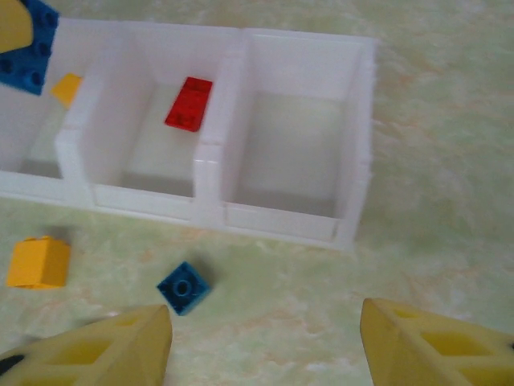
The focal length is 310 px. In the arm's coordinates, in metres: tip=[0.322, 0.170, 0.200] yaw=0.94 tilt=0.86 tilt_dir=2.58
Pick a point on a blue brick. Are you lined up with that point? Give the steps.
Blue brick: at (37, 50)
Spot straight below the gripper: (283, 327)
Error right in the picture ≈ -0.115 m
Error up in the picture ≈ 0.129 m
Picture right, in the arm's axes = (cos(yaw), sin(yaw)) = (cos(0.94), sin(0.94)) = (0.590, 0.808)
Picture up, in the arm's axes = (-sin(yaw), cos(yaw)) = (-0.808, 0.590)
Move = error right * picture right + error up * picture up = -0.115 * (0.590, 0.808) + 0.129 * (-0.808, 0.590) = (-0.172, -0.017) m
Target = tip + move = (0.322, 0.170) + (-0.172, -0.017) = (0.150, 0.153) m
Length of the move = sqrt((-0.172)^2 + (-0.017)^2) = 0.173 m
Lined up (within 0.02 m)? 0.173 >= 0.02, so no
